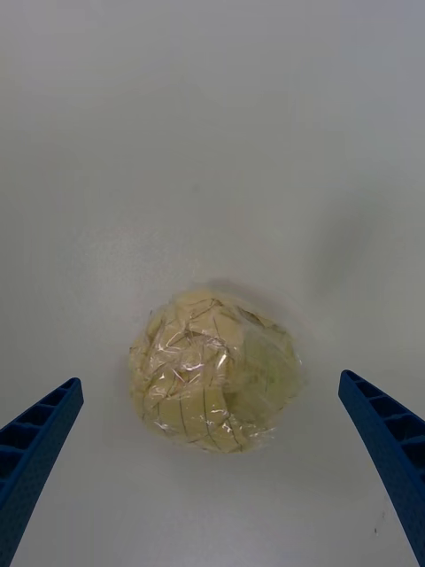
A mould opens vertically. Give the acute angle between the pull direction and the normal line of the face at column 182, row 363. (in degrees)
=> 32°
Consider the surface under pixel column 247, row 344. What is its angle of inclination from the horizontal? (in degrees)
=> 35°
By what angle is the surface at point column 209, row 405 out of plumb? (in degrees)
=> 81°
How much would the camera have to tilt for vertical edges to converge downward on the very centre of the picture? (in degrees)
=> 2°
